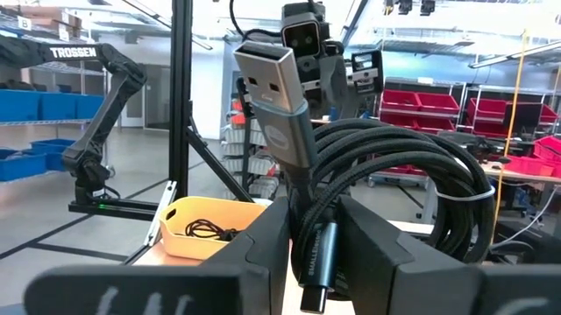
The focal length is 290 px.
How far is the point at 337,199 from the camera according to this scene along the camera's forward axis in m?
0.10

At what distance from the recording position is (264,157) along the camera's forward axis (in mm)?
2767

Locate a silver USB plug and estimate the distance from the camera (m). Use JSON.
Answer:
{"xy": [273, 83], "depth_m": 0.074}

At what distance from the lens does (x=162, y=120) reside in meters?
5.32

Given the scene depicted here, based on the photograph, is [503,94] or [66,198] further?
[503,94]

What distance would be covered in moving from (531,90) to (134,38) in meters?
6.13

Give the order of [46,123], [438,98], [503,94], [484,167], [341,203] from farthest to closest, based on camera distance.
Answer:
[503,94] > [438,98] > [46,123] > [484,167] > [341,203]

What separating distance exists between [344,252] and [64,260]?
2.31 meters

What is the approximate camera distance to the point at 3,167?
2373 mm

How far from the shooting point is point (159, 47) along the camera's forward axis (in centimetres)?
463.2

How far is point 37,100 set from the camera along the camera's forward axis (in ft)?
8.34

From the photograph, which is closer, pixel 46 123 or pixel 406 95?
pixel 46 123

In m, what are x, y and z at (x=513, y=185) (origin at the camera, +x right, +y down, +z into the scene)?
(2.583, 0.300, 3.135)

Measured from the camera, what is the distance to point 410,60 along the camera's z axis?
4.59 meters

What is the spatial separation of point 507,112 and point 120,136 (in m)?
6.24

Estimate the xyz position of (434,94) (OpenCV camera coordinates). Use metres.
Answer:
(2.038, -0.871, 3.769)

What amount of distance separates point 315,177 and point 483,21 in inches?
204.12

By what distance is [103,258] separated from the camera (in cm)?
186.0
